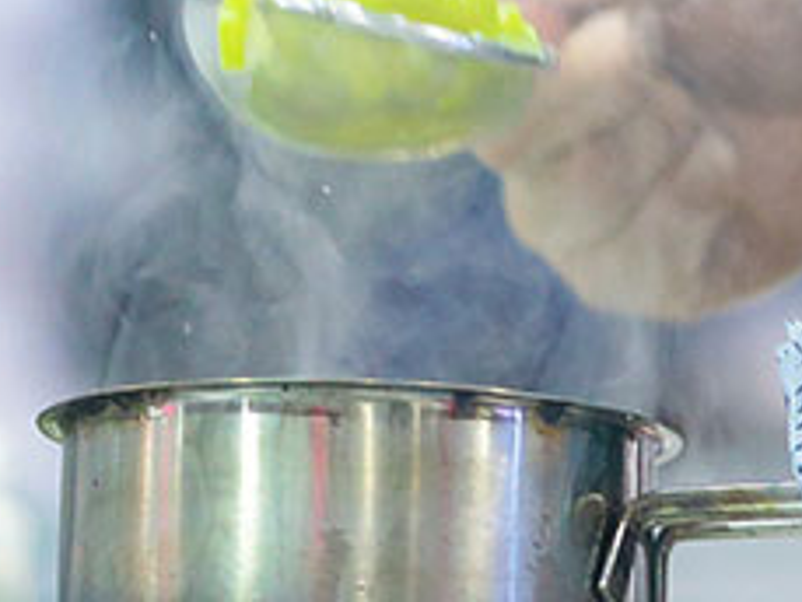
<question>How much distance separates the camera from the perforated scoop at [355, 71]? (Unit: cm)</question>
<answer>116 centimeters</answer>
